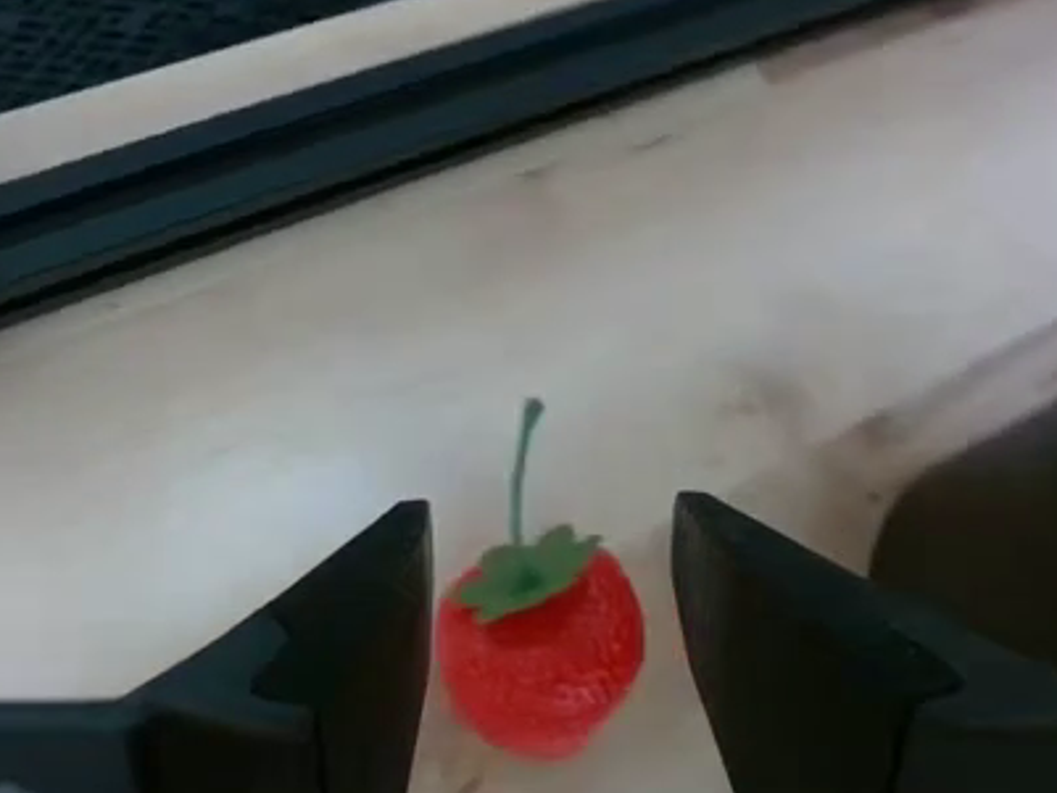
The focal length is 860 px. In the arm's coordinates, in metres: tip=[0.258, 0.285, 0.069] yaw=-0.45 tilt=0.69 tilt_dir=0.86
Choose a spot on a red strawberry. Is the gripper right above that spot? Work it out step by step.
Red strawberry: at (541, 654)
Spot straight below the gripper: (444, 583)
Gap right in the picture ≈ 0.008 m
Gap up in the picture ≈ -0.015 m
Picture right, in the arm's axes = (cos(yaw), sin(yaw)) = (cos(-0.45), sin(-0.45)) = (0.900, -0.435)
Picture up, in the arm's axes = (-sin(yaw), cos(yaw)) = (0.435, 0.900)
Move = gap right × picture right + gap up × picture up = 0.008 × (0.900, -0.435) + (-0.015) × (0.435, 0.900) = (0.001, -0.017) m
Goal = tip + move = (0.258, 0.285) + (0.001, -0.017) = (0.259, 0.268) m
Distance to move = √(0.001² + (-0.017)²) = 0.017 m
Lined up (within 0.02 m)? 0.017 < 0.02, so yes
